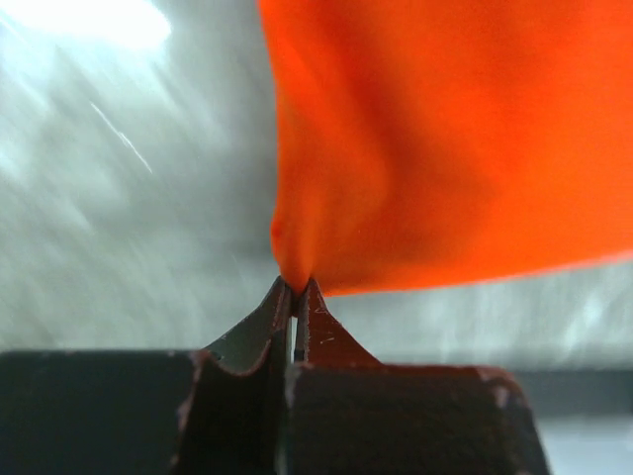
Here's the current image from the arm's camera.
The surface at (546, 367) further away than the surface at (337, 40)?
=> yep
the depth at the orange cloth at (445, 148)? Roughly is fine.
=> From where the picture was taken, the orange cloth at (445, 148) is about 12 centimetres away.
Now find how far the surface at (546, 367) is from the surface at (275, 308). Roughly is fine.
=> The vector from the surface at (275, 308) to the surface at (546, 367) has a length of 25 centimetres.
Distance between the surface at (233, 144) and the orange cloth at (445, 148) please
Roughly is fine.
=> distance from the surface at (233, 144) to the orange cloth at (445, 148) is roughly 7 centimetres
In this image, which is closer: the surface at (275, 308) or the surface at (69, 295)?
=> Depth-wise, of the surface at (275, 308) and the surface at (69, 295), the nearer is the surface at (275, 308).
